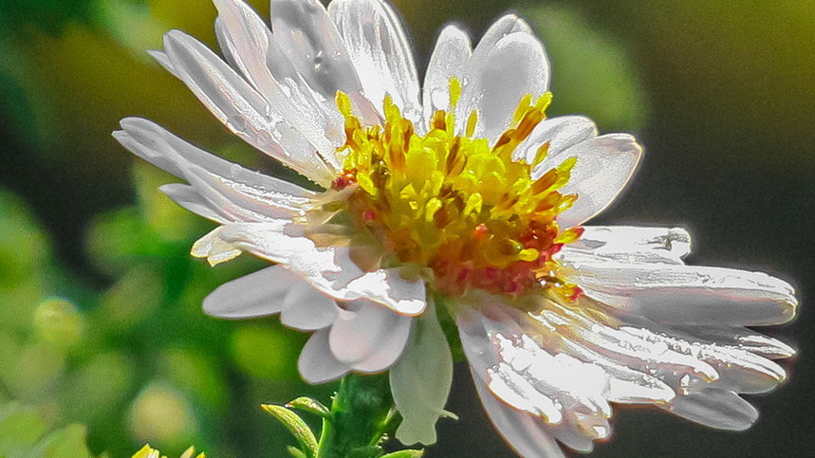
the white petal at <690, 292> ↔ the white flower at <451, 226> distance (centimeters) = 0.5
